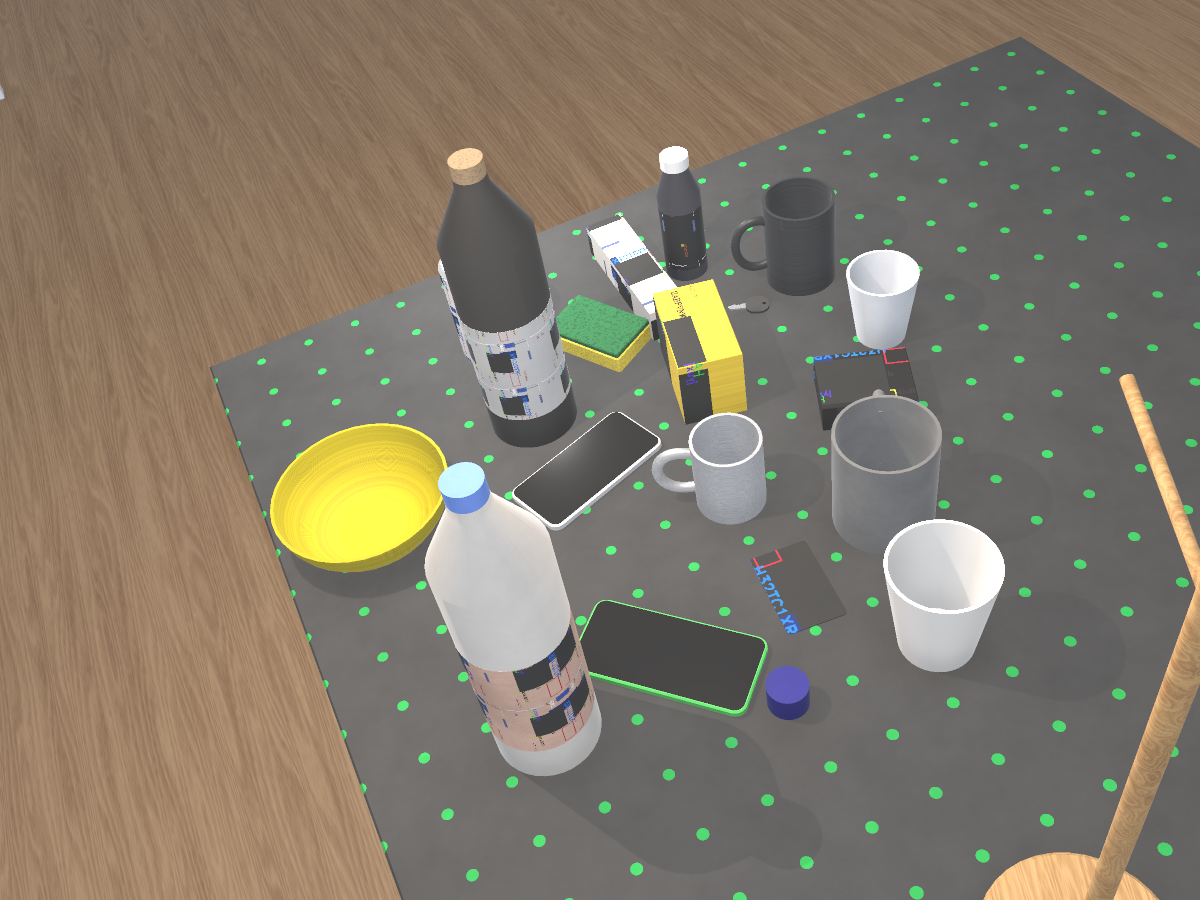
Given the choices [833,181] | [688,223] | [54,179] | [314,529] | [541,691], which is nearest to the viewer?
[541,691]

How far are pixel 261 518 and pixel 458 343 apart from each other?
109.8cm

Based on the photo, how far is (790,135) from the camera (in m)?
1.51

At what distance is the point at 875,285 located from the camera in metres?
1.24

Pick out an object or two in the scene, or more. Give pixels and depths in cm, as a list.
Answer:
- bowl [360,497]: 119.6 cm
- mug [883,447]: 109.0 cm

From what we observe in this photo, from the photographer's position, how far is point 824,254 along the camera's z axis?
4.179 ft

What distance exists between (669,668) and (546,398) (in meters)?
0.30

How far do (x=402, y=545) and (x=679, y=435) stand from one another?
0.29 meters

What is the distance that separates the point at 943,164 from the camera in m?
1.42

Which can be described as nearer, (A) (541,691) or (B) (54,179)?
(A) (541,691)

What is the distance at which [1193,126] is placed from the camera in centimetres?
266.9

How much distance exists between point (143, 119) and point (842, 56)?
189.6cm

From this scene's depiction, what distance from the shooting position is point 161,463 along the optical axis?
7.985ft

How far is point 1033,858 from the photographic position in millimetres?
857

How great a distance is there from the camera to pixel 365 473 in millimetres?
1203

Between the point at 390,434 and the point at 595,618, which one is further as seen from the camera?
the point at 390,434

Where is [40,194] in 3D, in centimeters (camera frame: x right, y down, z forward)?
(-146.0, -66.7, 318.6)

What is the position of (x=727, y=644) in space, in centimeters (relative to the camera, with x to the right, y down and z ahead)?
(10.6, 16.2, 101.7)
